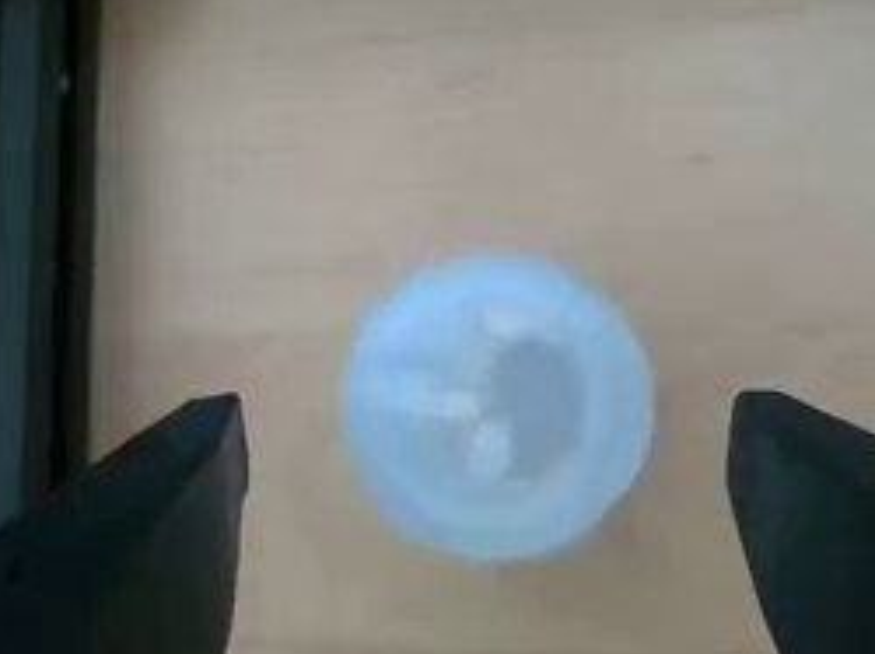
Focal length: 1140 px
Measured across, the tiny white round vial seen at column 491, row 403 comes to 0.034 m.
Ranking the black metal frame rail seen at column 12, row 117 and the tiny white round vial seen at column 491, row 403 by depth, the farther comes out as the black metal frame rail.
